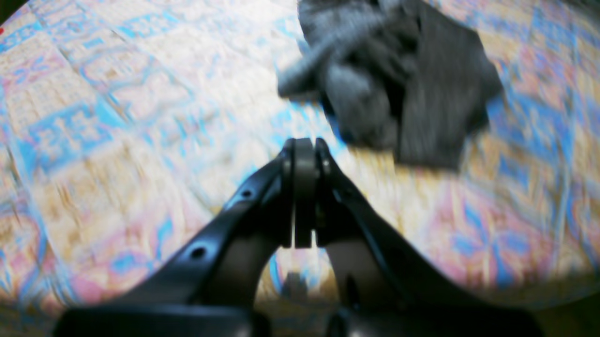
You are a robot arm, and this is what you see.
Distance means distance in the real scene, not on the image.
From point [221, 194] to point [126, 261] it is 8.8 cm.
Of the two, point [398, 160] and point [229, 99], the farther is point [229, 99].
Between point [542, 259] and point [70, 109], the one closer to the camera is point [542, 259].
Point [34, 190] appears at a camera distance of 22.8 cm.
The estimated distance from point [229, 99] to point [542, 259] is 35.2 cm.
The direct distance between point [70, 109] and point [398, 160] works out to 38.2 cm.
